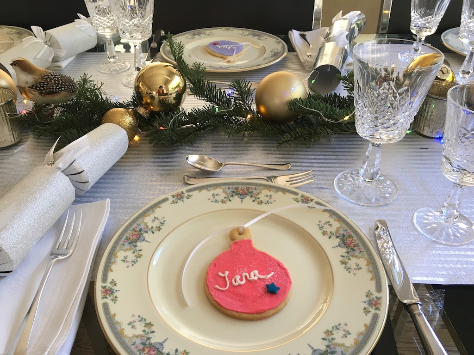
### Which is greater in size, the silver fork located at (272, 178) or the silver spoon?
The silver fork.

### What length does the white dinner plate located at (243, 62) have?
Roughly 10 inches.

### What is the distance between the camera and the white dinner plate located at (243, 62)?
I'd estimate 45 inches.

